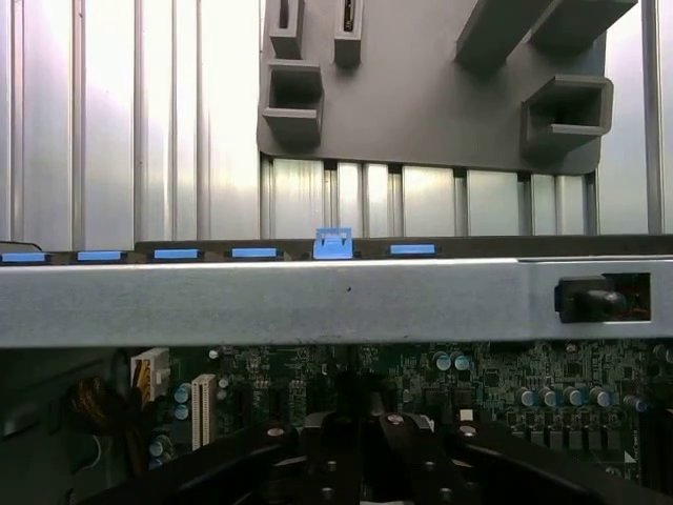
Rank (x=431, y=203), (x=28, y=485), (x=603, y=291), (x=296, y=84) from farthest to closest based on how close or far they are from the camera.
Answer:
(x=431, y=203)
(x=296, y=84)
(x=28, y=485)
(x=603, y=291)

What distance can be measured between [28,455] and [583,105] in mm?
303

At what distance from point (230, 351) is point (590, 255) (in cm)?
20.8

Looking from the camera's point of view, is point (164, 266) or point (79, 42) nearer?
point (164, 266)

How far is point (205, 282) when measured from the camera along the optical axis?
84mm

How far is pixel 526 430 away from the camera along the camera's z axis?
22.7 cm

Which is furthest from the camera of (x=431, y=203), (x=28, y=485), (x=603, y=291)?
(x=431, y=203)

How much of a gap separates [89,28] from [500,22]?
0.24 m

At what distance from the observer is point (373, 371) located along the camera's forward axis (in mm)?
232

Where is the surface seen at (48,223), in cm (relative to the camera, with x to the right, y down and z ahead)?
(-17.7, -2.1, 25.3)

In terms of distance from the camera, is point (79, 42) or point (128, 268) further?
point (79, 42)

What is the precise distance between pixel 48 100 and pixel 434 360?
0.28 metres

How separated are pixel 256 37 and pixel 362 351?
20.3cm

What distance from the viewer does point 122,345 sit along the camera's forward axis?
8.4cm

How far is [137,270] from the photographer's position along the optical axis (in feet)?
0.28

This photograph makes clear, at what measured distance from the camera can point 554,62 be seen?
0.25m

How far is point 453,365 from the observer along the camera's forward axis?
0.756ft

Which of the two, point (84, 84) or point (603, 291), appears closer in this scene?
point (603, 291)

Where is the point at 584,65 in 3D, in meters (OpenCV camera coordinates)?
(0.152, -0.117, 0.250)

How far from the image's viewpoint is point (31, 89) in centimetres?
25.7

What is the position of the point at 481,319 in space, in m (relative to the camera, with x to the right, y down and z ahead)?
(0.029, 0.012, 0.083)

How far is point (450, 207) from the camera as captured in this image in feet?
0.83

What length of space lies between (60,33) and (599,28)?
0.32 m
